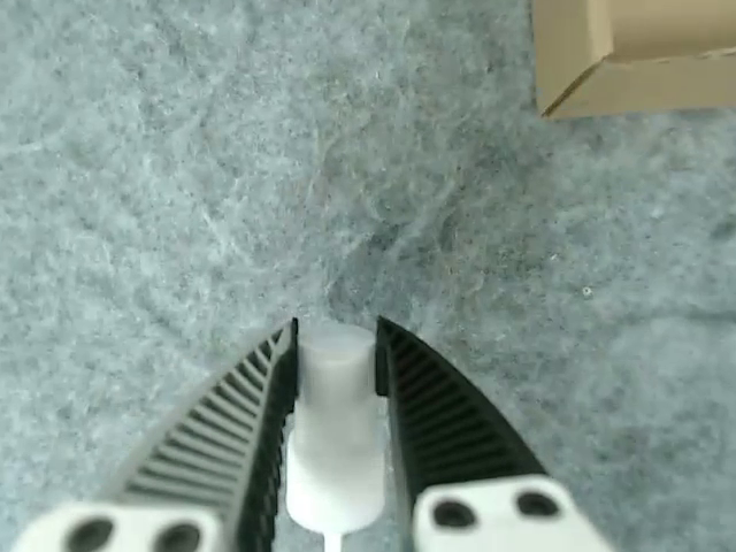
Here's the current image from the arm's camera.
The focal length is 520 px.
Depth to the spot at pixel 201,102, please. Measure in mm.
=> 178 millimeters
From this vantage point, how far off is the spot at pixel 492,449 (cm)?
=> 9.0 centimeters
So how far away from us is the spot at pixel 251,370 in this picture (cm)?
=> 11.2 centimeters
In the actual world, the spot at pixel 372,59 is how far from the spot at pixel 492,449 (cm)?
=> 13.4 centimeters
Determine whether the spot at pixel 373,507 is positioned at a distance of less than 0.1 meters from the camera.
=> no
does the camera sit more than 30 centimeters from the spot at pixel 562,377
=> no
